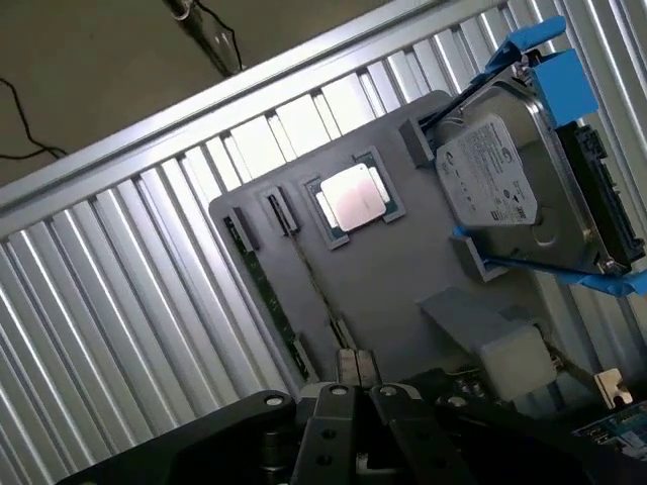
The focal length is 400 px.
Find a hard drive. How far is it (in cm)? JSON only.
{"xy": [511, 187], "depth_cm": 20.6}
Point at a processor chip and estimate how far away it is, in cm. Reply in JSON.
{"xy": [355, 197], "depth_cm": 29.6}
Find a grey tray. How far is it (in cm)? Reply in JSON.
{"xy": [404, 293], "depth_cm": 31.5}
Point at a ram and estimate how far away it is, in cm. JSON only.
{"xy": [269, 296], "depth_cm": 30.1}
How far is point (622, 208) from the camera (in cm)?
16.1
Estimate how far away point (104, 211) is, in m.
0.32
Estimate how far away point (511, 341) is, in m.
0.18
